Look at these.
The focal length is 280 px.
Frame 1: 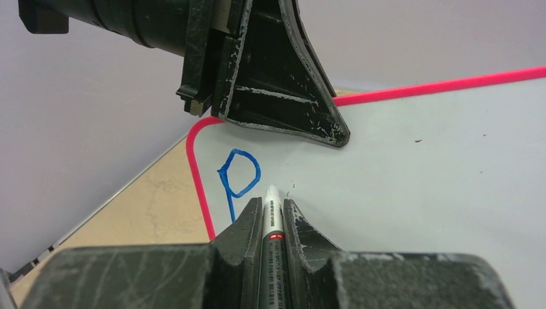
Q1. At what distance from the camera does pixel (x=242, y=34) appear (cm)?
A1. 13.8 cm

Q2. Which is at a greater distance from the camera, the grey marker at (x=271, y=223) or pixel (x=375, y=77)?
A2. pixel (x=375, y=77)

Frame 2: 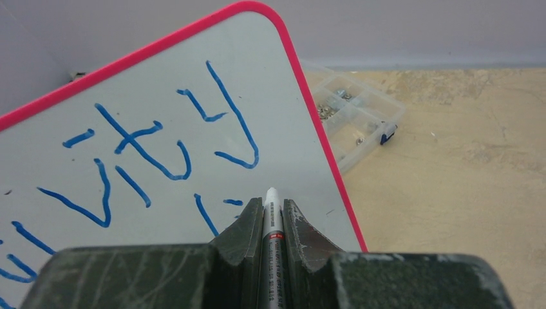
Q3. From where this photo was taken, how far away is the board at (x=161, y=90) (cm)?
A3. 15.6 cm

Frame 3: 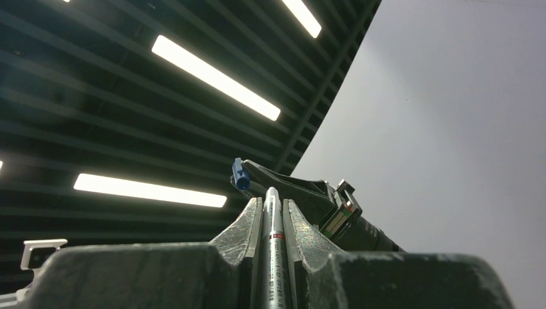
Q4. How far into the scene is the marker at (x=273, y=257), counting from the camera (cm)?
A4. 9.1 cm

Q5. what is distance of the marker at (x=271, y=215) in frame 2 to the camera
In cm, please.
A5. 11.7 cm

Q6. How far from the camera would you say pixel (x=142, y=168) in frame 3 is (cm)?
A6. 190.1 cm

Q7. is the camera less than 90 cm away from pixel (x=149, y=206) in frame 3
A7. no

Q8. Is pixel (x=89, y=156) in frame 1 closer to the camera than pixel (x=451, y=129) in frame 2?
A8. no

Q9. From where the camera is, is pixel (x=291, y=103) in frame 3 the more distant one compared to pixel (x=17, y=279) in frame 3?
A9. yes

